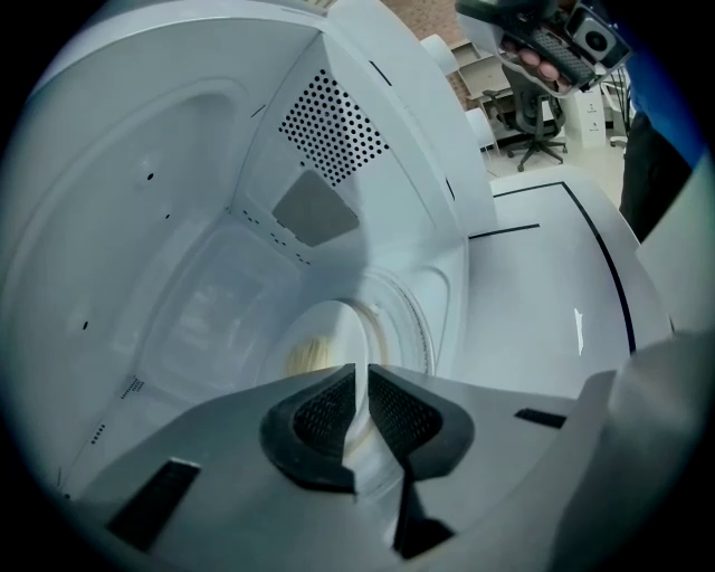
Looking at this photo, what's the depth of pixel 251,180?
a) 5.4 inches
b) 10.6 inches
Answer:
a
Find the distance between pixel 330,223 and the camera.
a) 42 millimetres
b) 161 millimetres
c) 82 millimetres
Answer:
b
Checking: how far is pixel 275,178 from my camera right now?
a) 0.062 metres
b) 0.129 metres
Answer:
b
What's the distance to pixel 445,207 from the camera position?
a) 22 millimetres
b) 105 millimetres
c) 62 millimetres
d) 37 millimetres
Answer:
b
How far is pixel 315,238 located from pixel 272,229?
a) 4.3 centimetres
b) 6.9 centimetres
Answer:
b
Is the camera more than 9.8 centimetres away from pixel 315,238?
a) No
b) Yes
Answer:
b
